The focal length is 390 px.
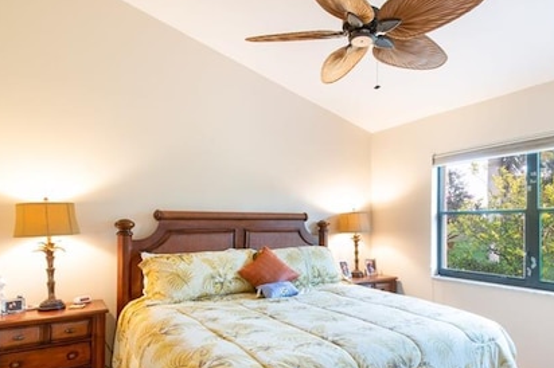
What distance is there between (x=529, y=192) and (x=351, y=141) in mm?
1961

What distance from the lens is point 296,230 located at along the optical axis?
3.96 m

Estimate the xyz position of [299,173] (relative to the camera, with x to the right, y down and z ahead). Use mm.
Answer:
(249, -94, 4162)

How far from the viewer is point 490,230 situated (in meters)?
3.42

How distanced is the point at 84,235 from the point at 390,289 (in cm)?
295

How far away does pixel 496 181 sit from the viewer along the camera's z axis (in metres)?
3.39

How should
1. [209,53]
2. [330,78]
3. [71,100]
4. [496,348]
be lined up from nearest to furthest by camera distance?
[496,348], [330,78], [71,100], [209,53]

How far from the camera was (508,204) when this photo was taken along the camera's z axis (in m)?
3.28

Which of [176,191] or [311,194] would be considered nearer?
[176,191]

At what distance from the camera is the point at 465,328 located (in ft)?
6.60

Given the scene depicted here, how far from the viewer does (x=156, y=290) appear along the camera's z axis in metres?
2.80

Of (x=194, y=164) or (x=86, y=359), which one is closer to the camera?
(x=86, y=359)

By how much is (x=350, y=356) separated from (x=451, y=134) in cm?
274

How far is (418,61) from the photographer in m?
2.24

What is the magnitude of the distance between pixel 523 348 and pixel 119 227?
133 inches

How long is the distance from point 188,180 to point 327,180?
154 centimetres

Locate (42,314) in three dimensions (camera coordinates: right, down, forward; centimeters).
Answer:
(-151, 86, 263)

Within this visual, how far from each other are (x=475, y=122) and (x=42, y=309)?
12.2ft

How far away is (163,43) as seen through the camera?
11.8 ft

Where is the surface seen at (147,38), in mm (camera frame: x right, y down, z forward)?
(-1063, -1200, 3522)

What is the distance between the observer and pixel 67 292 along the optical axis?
305 centimetres

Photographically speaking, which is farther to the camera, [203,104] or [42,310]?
[203,104]

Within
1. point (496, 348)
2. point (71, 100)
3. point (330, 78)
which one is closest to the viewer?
point (496, 348)
